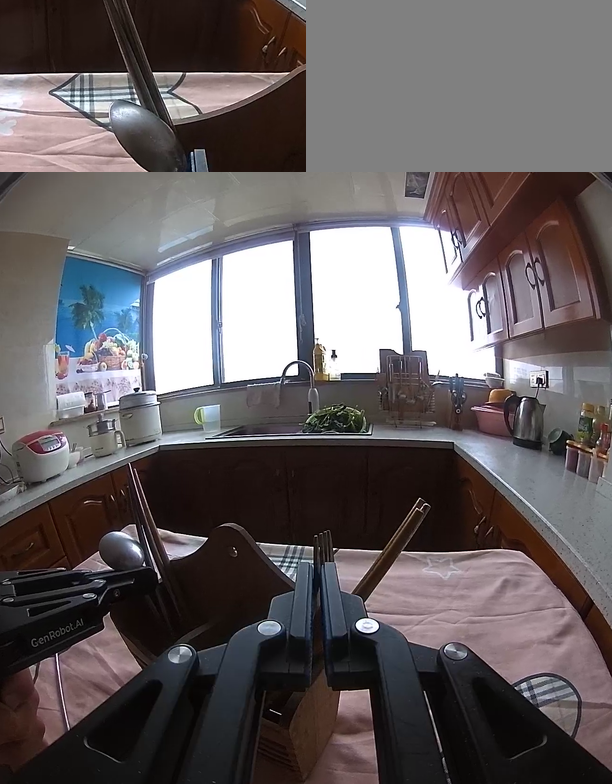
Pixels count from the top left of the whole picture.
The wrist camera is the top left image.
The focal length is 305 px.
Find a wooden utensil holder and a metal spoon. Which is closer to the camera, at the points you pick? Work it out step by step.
Wooden utensil holder: at (296, 153), depth ≈ 15.4 cm
Metal spoon: at (148, 138), depth ≈ 10.3 cm
Comparison: 10.3 < 15.4
Closer: metal spoon
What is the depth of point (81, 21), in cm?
111.7
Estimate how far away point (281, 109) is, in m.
0.144
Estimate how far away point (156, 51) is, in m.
1.221
